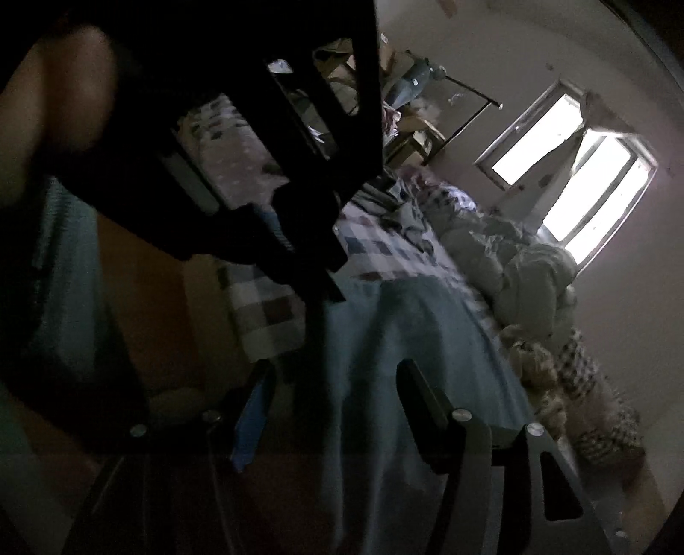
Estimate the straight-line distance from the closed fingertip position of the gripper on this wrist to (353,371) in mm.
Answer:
48

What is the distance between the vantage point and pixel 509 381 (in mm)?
270

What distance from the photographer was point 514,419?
0.216 meters

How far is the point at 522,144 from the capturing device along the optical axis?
1.216 m

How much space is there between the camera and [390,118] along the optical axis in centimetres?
114.8

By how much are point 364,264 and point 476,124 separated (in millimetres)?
1798

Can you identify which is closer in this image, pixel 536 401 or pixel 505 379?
pixel 505 379

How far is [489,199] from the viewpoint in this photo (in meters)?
1.352

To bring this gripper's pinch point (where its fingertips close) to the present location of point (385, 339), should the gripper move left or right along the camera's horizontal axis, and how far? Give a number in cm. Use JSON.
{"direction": "right", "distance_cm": 3.6}

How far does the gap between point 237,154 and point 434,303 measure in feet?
1.072

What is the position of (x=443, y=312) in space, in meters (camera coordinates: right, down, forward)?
(0.108, 0.018, 0.252)

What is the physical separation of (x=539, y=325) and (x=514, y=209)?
3.140ft

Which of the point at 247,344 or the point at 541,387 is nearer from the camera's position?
the point at 247,344

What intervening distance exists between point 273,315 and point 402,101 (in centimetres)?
164.8

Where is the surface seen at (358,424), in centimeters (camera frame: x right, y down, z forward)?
(1.3, 8.0, 14.9)

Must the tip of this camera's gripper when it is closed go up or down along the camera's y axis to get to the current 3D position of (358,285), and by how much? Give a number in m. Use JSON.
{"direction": "up", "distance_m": 0.045}

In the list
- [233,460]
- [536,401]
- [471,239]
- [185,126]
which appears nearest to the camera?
[233,460]

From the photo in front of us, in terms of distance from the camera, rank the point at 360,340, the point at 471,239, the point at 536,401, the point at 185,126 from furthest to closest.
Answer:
the point at 471,239 → the point at 185,126 → the point at 536,401 → the point at 360,340

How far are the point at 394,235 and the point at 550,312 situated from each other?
0.532 m

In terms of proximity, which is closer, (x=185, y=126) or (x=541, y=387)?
(x=541, y=387)

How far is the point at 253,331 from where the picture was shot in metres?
0.200

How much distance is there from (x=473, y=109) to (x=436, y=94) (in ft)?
0.966

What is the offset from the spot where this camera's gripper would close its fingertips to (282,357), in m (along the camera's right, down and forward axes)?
(-0.043, 0.011, 0.064)

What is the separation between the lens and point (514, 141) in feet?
4.061

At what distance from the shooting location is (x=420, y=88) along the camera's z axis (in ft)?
4.104

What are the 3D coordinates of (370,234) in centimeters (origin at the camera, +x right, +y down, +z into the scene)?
(4.0, -7.4, 31.2)

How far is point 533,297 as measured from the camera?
1.846 feet
